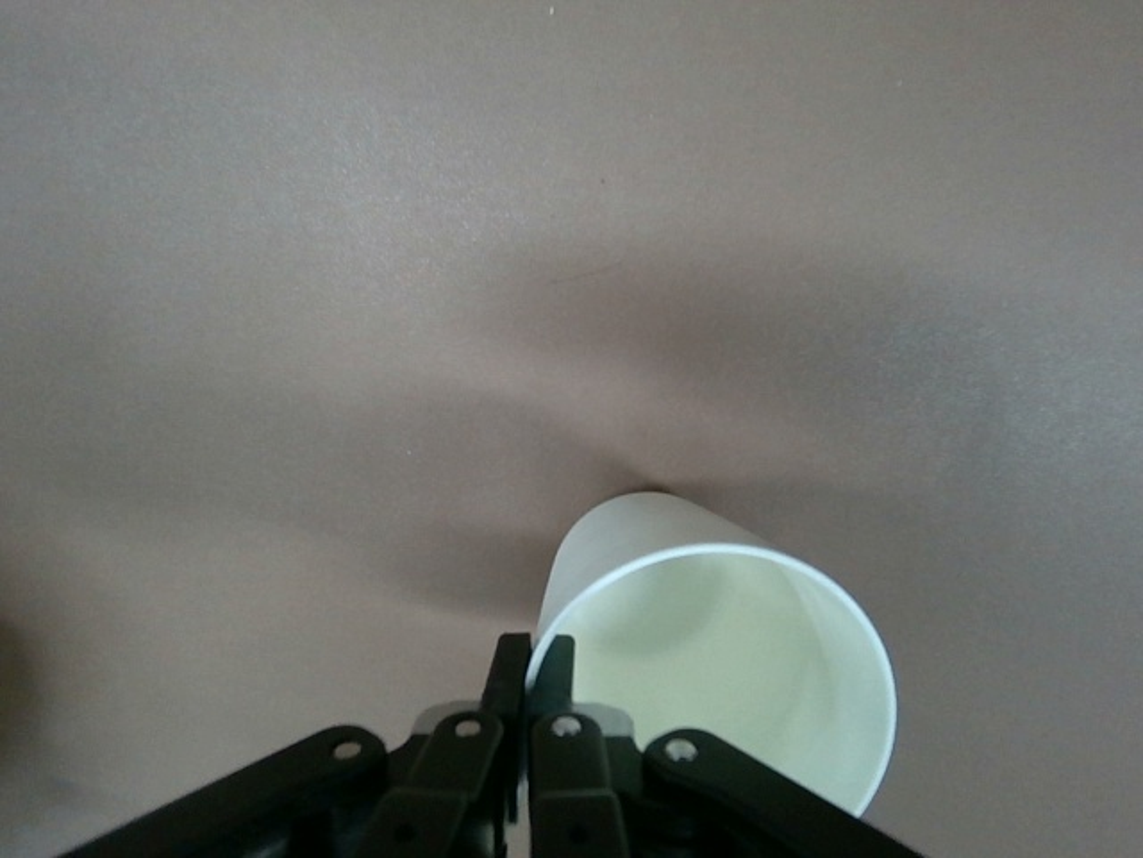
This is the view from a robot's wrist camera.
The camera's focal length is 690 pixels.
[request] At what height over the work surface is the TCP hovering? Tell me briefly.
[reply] The drop is 0.068 metres.
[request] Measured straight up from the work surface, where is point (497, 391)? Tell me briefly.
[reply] It's 0.000 metres up.
